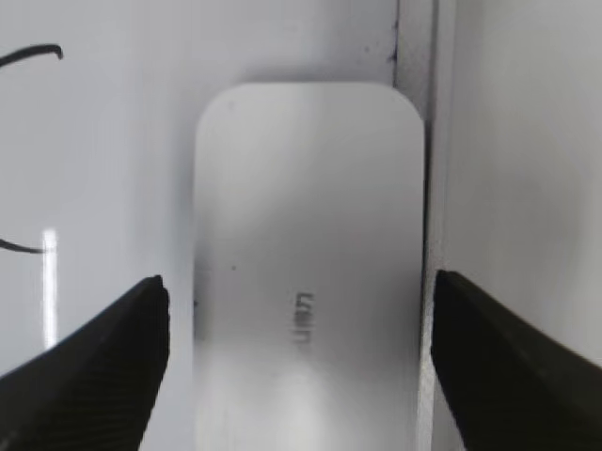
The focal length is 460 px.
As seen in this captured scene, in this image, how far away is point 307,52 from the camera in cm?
15.1

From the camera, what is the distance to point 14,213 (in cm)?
16.6

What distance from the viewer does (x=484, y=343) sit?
0.299 ft

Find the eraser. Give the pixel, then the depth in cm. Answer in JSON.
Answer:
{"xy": [306, 235], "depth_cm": 12.2}

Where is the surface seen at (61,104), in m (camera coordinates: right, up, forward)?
(-0.084, 0.036, 0.161)

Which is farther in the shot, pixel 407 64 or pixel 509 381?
pixel 407 64

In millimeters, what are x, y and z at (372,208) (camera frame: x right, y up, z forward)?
(18, 0, 120)

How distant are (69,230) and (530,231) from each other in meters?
0.158

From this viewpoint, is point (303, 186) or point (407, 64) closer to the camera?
point (303, 186)

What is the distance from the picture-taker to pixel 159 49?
0.156m

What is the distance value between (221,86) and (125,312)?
0.283 feet

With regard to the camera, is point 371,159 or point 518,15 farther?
point 518,15

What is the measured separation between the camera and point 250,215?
0.405 feet

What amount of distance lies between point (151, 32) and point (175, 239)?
7.0 centimetres

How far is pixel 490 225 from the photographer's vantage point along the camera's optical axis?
0.155m

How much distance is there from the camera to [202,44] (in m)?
0.154

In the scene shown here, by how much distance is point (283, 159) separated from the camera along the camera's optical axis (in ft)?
0.400

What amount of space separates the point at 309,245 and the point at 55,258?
0.101m
